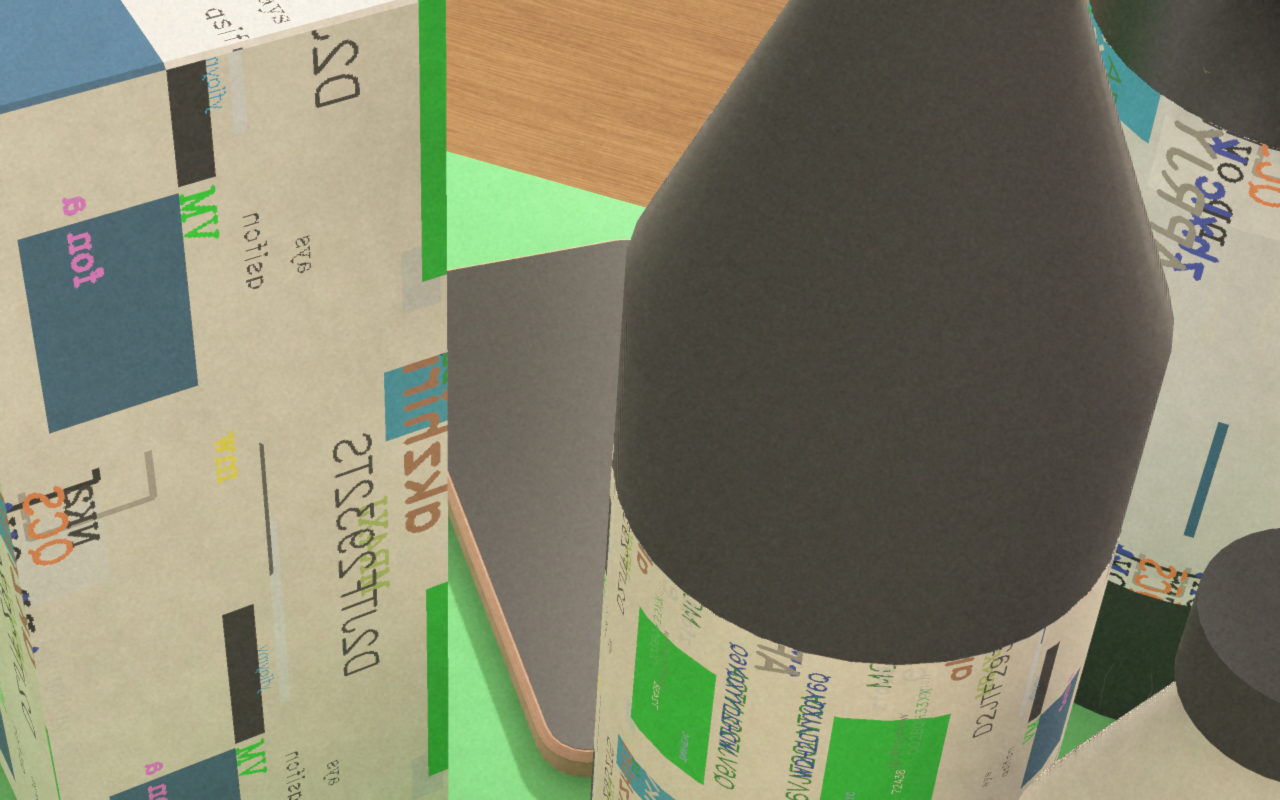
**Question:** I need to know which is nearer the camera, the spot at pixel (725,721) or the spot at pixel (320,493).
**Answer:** The spot at pixel (725,721)

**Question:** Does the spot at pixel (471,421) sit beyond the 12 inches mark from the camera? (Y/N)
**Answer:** Y

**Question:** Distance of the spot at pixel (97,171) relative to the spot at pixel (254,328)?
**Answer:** 1.7 inches

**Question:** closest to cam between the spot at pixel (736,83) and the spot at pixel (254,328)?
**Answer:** The spot at pixel (736,83)

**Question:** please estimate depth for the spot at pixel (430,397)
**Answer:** 16.0 inches

